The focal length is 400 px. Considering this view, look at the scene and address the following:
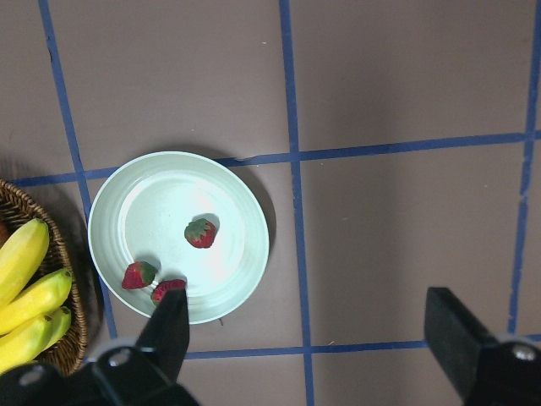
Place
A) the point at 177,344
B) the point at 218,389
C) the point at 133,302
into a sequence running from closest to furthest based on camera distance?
the point at 177,344 → the point at 133,302 → the point at 218,389

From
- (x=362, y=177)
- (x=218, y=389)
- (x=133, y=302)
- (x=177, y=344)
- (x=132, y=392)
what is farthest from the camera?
(x=218, y=389)

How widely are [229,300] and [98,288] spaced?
0.528ft

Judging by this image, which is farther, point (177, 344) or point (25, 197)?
point (25, 197)

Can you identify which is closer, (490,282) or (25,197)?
(25,197)

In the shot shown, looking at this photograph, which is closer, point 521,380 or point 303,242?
point 521,380

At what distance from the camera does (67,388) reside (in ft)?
0.314

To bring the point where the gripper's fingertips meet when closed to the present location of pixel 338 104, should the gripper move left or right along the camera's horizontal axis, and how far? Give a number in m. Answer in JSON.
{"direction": "right", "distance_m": 0.050}

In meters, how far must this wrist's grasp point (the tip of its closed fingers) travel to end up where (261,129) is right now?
0.277

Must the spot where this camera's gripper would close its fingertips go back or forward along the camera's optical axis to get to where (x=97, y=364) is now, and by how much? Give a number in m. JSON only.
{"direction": "back", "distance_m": 0.063}

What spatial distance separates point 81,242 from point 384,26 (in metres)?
0.399

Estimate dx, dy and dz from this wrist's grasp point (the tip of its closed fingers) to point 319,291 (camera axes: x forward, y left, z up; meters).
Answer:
(0.297, -0.037, -0.065)

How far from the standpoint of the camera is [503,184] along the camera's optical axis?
0.412 m

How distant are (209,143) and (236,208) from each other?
2.93 inches

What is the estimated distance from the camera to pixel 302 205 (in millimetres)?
430

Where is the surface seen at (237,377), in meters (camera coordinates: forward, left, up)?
(0.492, 0.049, -0.220)

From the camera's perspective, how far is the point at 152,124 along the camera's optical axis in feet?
1.362

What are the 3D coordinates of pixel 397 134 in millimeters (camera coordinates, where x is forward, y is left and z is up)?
(404, -123, 69)

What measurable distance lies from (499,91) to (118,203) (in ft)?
1.334

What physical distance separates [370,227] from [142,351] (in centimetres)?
35.4

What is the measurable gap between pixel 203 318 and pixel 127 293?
9.0 centimetres

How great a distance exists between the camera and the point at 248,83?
0.399 m

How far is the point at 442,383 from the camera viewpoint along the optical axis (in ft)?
1.571

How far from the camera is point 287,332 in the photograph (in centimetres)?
47.2

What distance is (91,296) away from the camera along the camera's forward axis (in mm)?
472

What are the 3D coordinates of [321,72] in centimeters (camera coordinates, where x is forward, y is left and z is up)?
(39.2, -4.4, 12.8)

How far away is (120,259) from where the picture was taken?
0.444m
